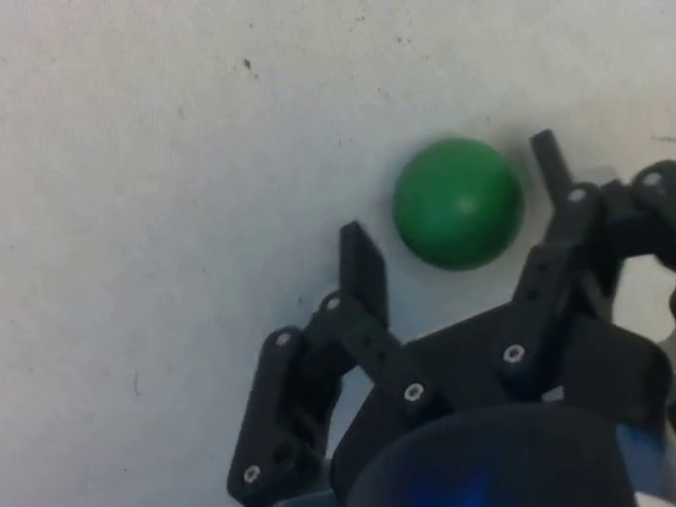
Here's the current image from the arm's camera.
Operator: In the real world, how wide is the ball?
A. 1.6 in B. 0.6 in C. 0.4 in D. 1.0 in
Robot: A
